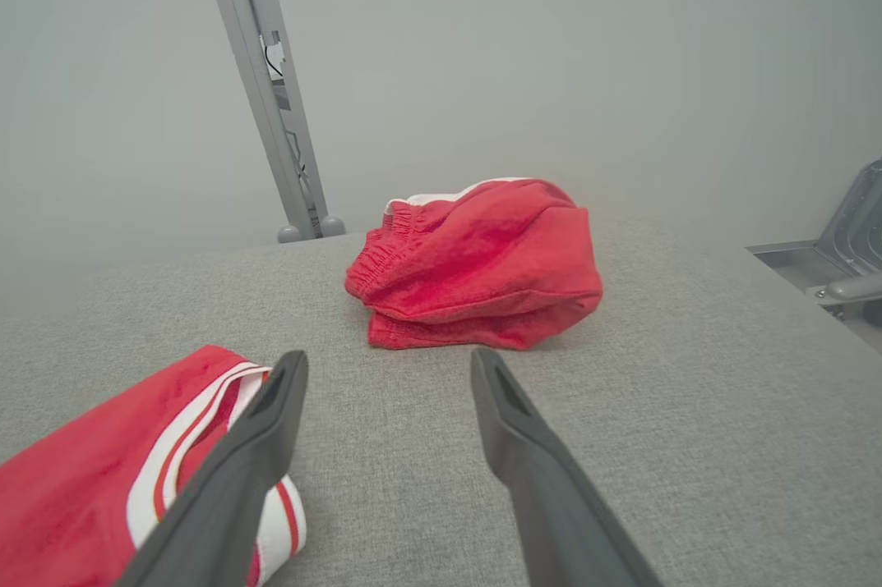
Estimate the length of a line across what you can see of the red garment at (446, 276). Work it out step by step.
Real span ~ 13.1 cm
Endpoints: (353, 295), (591, 247)
Apparent span = sqrt((591 - 353)**2 + (295 - 247)**2) = 243 px
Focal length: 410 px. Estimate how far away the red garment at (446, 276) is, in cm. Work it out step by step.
Distance = focal length * real span / apparent span = 410 * 13.1 / 243 = 22.1 cm
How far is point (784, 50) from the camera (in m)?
0.53
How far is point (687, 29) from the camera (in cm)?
51.2
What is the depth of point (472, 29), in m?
0.51
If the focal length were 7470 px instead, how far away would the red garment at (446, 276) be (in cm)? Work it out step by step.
Distance = focal length * real span / apparent span = 7470 * 13.1 / 243 = 402.7 cm
